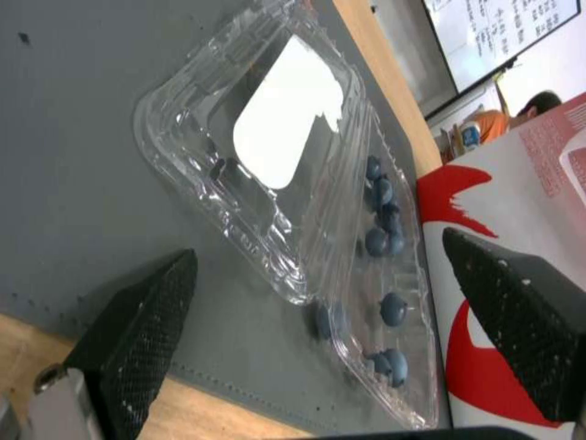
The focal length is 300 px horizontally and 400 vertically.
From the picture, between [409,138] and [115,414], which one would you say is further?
[409,138]

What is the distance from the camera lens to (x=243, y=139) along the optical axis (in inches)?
6.33

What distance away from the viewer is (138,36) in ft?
0.411

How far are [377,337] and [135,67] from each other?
0.194 meters

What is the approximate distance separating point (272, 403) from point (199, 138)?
0.094 metres

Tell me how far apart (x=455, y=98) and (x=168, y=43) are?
317.9 cm

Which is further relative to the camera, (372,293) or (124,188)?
(372,293)

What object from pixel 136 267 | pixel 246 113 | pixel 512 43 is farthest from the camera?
pixel 512 43

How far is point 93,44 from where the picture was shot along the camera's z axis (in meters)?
0.108

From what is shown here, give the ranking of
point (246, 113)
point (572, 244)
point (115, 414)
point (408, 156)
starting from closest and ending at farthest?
1. point (115, 414)
2. point (246, 113)
3. point (572, 244)
4. point (408, 156)

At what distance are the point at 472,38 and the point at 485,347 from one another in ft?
8.796

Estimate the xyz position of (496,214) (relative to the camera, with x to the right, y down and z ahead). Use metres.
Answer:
(0.238, -0.008, 0.344)

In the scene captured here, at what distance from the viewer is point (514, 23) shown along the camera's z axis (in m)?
2.250

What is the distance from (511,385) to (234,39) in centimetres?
32.4

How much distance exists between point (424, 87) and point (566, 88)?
110.9 cm

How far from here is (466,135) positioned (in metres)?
1.428

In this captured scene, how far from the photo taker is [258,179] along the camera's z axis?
0.161 metres

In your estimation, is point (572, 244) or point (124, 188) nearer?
point (124, 188)

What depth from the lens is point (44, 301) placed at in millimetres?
78

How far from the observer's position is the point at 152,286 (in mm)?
89

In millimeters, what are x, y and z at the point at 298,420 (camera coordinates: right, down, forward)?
(3, 68, 137)

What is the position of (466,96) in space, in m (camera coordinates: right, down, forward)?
(1.582, -0.862, 2.680)

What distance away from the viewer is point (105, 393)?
0.064 metres
